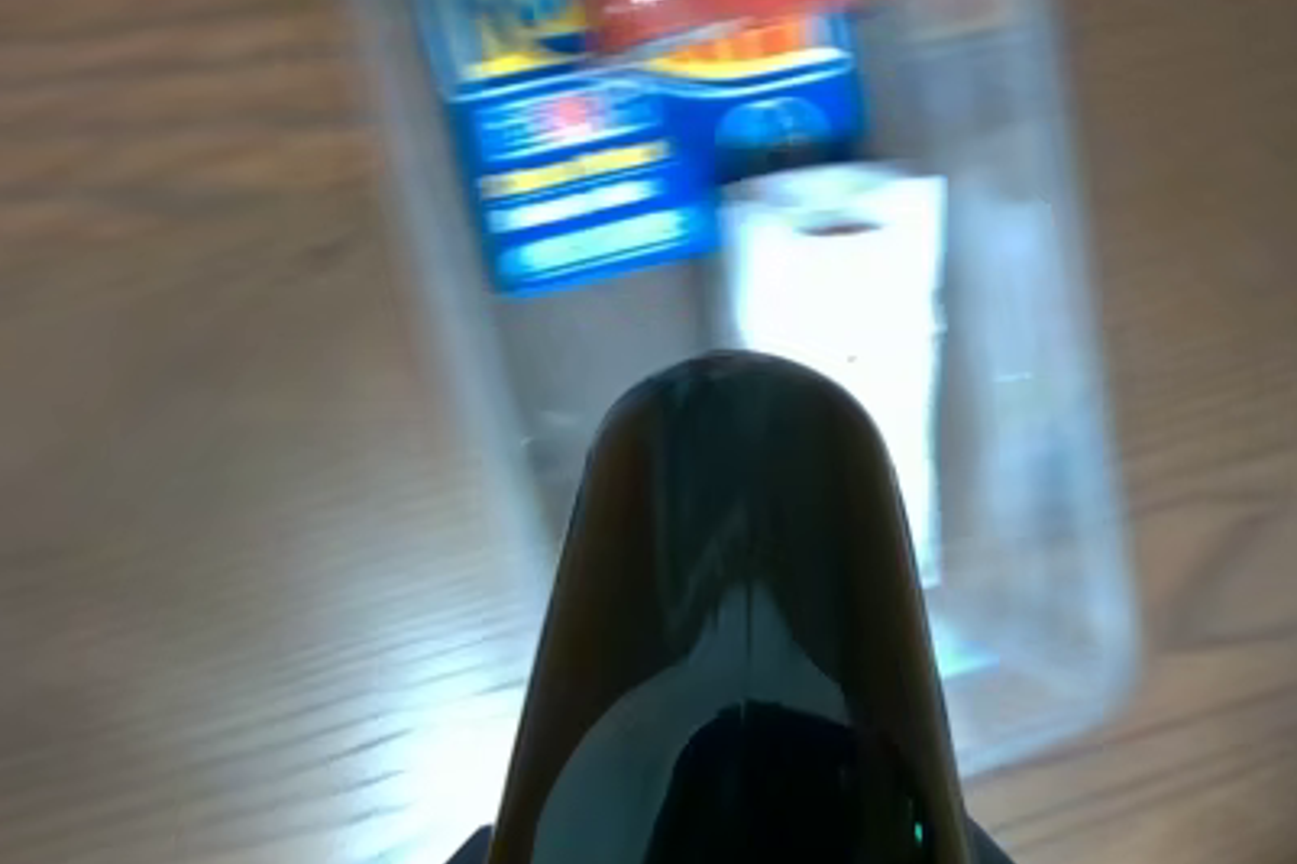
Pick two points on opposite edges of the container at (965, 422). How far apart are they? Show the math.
True span ≈ 20.0 cm
Edges: (445, 373), (1086, 287)
Span in pixels = √((1086 - 445)² + (373 - 287)²) = 647 px
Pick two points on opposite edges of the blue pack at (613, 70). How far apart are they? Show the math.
True span ≈ 10.2 cm
Edges: (448, 110), (839, 17)
Span in pixels = √((839 - 448)² + (110 - 17)²) = 402 px
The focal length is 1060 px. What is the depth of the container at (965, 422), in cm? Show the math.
Depth = focal length · true span / span in pixels = 1060 · 20.0 / 647 = 32.8 cm
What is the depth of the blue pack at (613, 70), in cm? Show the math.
Depth = focal length · true span / span in pixels = 1060 · 10.2 / 402 = 26.9 cm
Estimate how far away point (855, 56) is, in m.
0.305
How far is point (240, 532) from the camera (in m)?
0.293
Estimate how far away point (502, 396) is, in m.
0.301
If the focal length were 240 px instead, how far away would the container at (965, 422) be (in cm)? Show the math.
Depth = focal length · true span / span in pixels = 240 · 20.0 / 647 = 7.4 cm
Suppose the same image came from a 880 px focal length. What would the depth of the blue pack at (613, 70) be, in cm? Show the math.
Depth = focal length · true span / span in pixels = 880 · 10.2 / 402 = 22.3 cm
